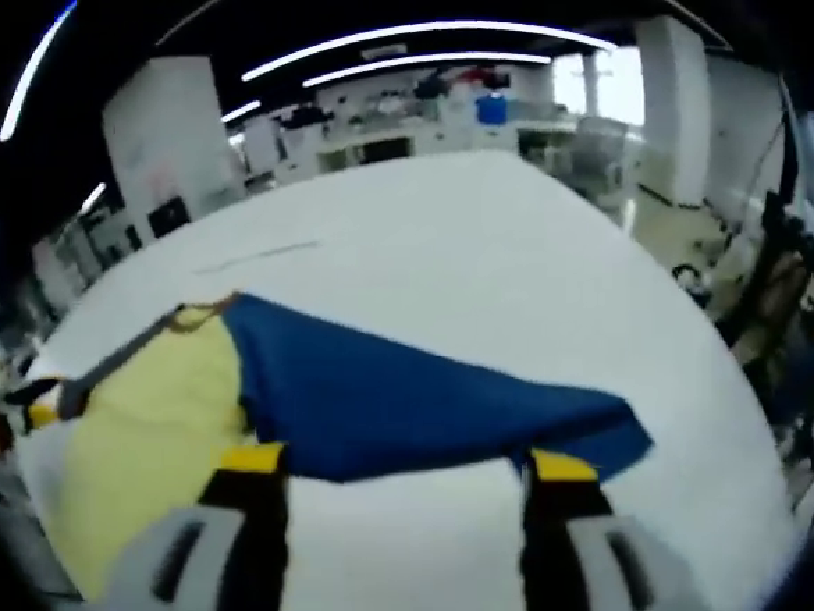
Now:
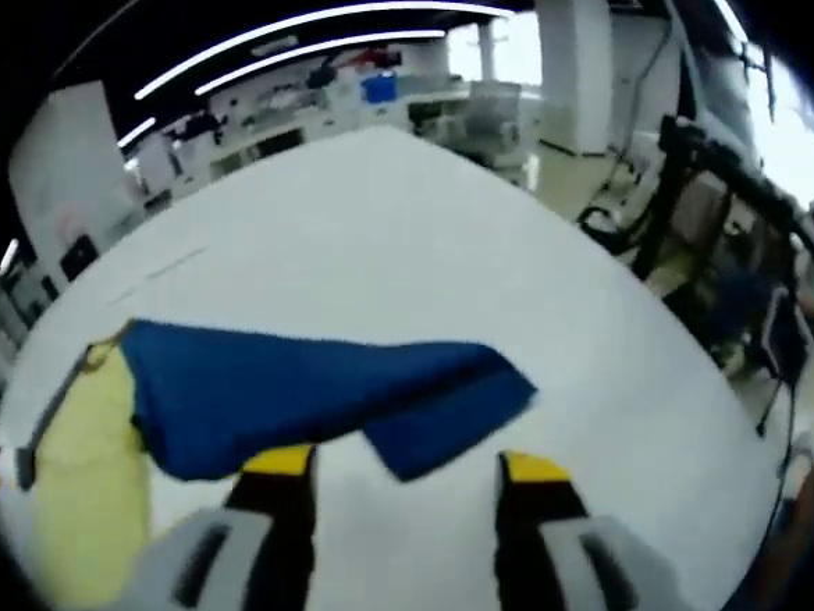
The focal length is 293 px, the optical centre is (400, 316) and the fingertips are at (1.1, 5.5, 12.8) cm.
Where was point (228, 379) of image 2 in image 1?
[362, 381]
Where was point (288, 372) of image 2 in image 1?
[434, 389]
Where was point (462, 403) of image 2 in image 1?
[595, 447]
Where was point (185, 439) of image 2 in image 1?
[303, 433]
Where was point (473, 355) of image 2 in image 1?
[613, 407]
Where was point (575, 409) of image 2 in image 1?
[675, 466]
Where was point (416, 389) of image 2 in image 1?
[561, 429]
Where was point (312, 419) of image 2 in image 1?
[458, 444]
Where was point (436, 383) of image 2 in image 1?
[574, 426]
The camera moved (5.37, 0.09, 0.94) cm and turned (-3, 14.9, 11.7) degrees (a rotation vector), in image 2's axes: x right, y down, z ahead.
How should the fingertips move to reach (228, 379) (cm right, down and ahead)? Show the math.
Same point in image 1: (362, 381)
Lens distortion: too large to triangulate
Estimated depth ≈ 18.2 cm
Right of the camera ≈ -12.4 cm
Down from the camera ≈ 4.5 cm
From the fingertips = (right, down, depth) - fingertips = (-12.4, 4.5, 18.2) - (1.1, 5.5, 12.8) = (-13.5, -1.0, 5.4) cm
Would closing now pinch that exact spot? no
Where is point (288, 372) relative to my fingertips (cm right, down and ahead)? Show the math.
Same point in image 1: (434, 389)
Lens distortion: too large to triangulate
Estimated depth ≈ 17.5 cm
Right of the camera ≈ -7.1 cm
Down from the camera ≈ 3.6 cm
From the fingertips = (right, down, depth) - fingertips = (-7.1, 3.6, 17.5) - (1.1, 5.5, 12.8) = (-8.2, -1.9, 4.7) cm
Would closing now pinch that exact spot? no
